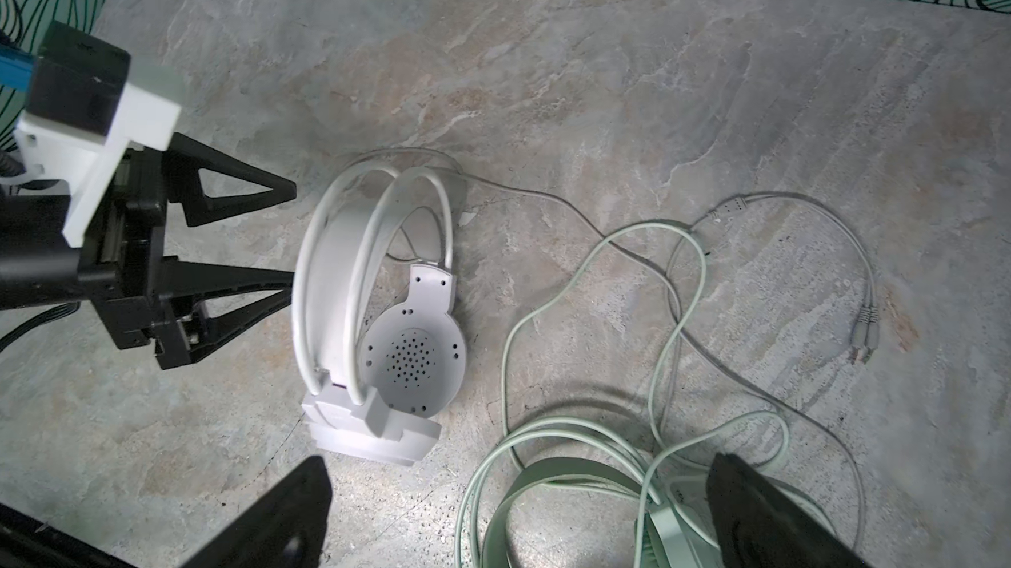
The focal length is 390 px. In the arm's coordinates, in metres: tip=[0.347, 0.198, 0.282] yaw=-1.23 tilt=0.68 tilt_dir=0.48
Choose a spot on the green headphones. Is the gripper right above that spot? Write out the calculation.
Green headphones: at (578, 512)
Spot straight below the gripper: (547, 377)
Error right in the image ≈ 0.024 m
Error up in the image ≈ -0.108 m
Image right, in the arm's axes = (cos(yaw), sin(yaw)) = (cos(-1.23), sin(-1.23)) = (0.334, -0.942)
Image up, in the arm's axes = (-sin(yaw), cos(yaw)) = (0.942, 0.334)
Move = error right × image right + error up × image up = 0.024 × (0.334, -0.942) + (-0.108) × (0.942, 0.334) = (-0.094, -0.059) m
New position = tip + move = (0.347, 0.198) + (-0.094, -0.059) = (0.253, 0.139) m
Length of the move = √((-0.094)² + (-0.059)²) = 0.111 m
Lined up (within 0.02 m)? 0.111 ≥ 0.02, so no
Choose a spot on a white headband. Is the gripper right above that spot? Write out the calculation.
White headband: at (335, 251)
Spot straight below the gripper: (547, 377)
Error right in the image ≈ -0.110 m
Error up in the image ≈ 0.077 m
Image right, in the arm's axes = (cos(yaw), sin(yaw)) = (cos(-1.23), sin(-1.23)) = (0.334, -0.942)
Image up, in the arm's axes = (-sin(yaw), cos(yaw)) = (0.942, 0.334)
Move = error right × image right + error up × image up = -0.110 × (0.334, -0.942) + 0.077 × (0.942, 0.334) = (0.036, 0.129) m
New position = tip + move = (0.347, 0.198) + (0.036, 0.129) = (0.383, 0.327) m
Length of the move = √(0.036² + 0.129²) = 0.134 m
Lined up (within 0.02 m)? 0.134 ≥ 0.02, so no
